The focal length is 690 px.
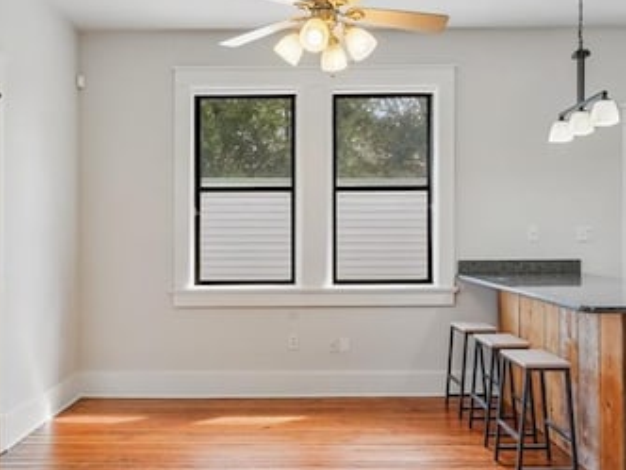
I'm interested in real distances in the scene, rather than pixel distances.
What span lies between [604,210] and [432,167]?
1321 mm

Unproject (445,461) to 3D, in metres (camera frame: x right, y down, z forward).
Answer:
(0.70, 1.18, 3.62)

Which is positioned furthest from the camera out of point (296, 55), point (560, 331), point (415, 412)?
point (415, 412)

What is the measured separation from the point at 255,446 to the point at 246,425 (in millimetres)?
443

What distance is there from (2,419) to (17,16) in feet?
7.57

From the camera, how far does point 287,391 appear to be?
201 inches

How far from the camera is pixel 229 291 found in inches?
200

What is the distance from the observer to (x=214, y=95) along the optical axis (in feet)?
16.9

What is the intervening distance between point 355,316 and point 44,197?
90.8 inches

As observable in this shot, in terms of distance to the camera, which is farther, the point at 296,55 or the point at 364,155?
the point at 364,155

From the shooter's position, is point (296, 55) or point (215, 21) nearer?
point (296, 55)

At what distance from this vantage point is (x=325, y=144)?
16.6 feet

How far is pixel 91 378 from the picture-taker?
16.8 ft

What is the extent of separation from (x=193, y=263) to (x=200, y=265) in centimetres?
6

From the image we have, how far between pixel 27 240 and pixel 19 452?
122 cm

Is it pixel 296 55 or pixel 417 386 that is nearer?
pixel 296 55

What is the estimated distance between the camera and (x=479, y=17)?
15.7ft

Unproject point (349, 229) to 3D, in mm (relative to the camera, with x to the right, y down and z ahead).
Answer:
(279, -46, 5152)

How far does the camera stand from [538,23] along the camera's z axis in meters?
4.91

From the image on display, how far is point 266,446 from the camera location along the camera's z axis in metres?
3.91

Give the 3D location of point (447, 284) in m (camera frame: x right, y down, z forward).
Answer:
(1.00, 0.36, 5.07)

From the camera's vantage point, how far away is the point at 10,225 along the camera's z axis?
3.99 m

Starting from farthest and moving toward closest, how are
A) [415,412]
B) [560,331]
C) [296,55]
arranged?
[415,412]
[560,331]
[296,55]
